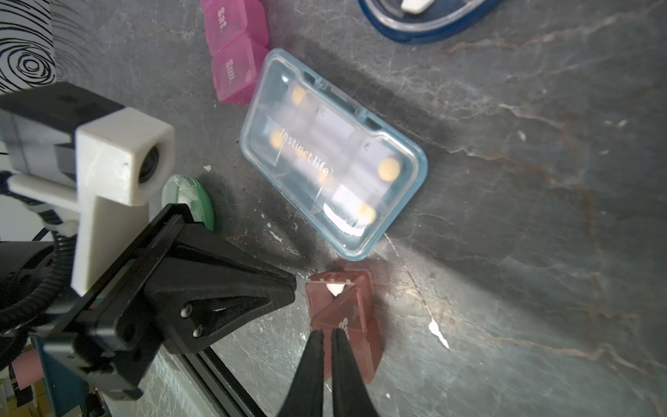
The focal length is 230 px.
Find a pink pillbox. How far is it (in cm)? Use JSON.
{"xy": [235, 53], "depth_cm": 15.1}
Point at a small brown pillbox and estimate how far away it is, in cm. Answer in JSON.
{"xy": [342, 303], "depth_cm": 13.5}
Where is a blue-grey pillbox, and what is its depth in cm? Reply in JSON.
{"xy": [332, 169], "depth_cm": 14.3}
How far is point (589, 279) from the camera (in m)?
0.095
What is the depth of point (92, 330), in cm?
10.3
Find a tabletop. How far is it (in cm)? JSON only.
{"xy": [523, 235], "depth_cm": 10.5}
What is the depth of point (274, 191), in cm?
18.1
